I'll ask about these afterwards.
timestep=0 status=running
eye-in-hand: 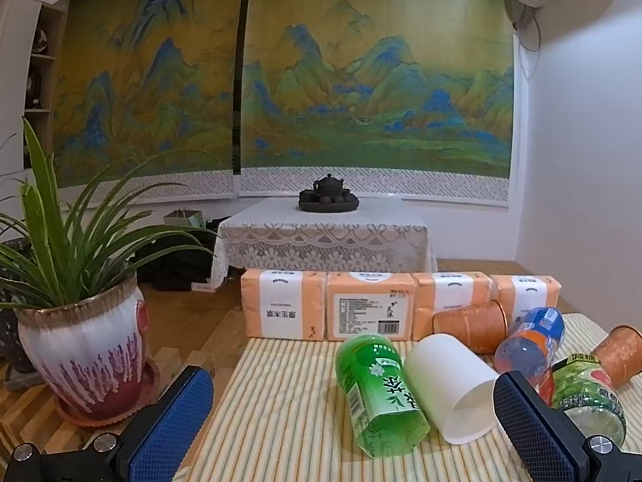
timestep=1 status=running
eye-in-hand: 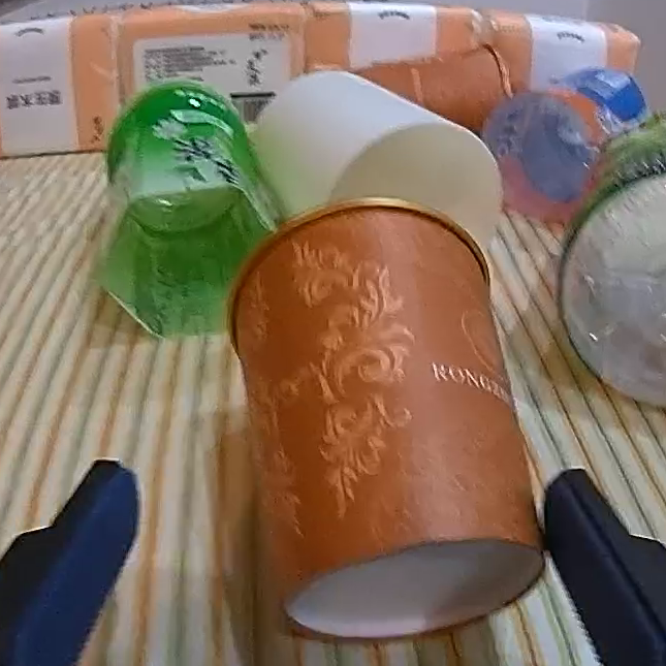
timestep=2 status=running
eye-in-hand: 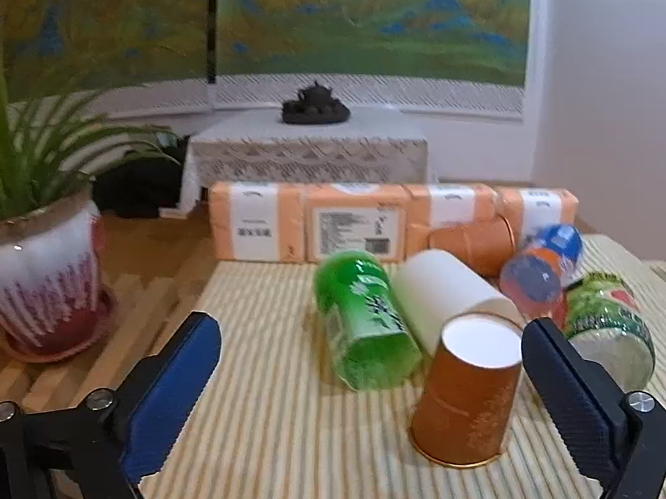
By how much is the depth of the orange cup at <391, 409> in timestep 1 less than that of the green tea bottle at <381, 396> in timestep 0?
14.8 centimetres

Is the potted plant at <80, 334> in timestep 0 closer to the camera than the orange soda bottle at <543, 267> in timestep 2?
yes

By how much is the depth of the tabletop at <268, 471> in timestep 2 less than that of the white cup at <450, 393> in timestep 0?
6.7 centimetres

